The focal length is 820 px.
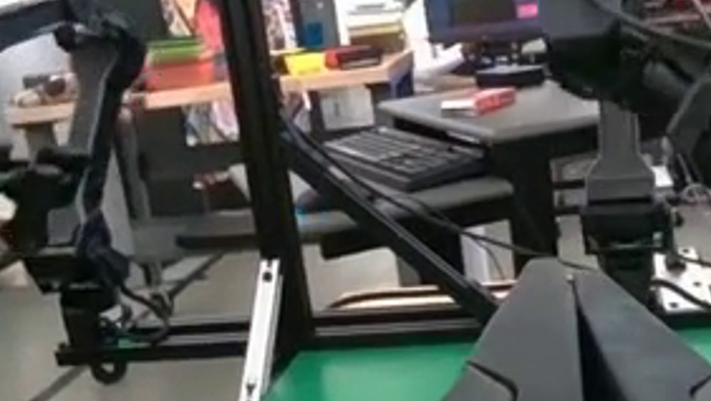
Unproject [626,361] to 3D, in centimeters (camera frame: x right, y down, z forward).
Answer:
(2.6, 1.6, 7.7)

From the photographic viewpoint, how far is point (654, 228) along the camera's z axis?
2.693 ft

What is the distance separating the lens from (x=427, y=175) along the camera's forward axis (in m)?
1.527

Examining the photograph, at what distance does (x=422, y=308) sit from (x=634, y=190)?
0.334 metres

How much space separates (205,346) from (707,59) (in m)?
0.695

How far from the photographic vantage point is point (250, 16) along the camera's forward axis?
2.806ft

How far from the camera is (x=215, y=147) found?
3.805 m

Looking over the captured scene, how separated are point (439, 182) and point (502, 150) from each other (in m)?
0.137

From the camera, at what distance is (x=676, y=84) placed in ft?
1.960

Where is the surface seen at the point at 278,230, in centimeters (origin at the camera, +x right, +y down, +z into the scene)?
(-7.9, 3.3, 93.3)

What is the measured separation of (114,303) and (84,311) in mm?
34

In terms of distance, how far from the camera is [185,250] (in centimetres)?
384.5

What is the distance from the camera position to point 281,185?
3.025ft

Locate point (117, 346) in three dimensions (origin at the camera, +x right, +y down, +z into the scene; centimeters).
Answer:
(-27.8, 17.4, 105.4)

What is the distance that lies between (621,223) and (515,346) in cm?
78.8

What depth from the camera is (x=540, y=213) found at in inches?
57.35

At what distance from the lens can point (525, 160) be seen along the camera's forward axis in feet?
4.818
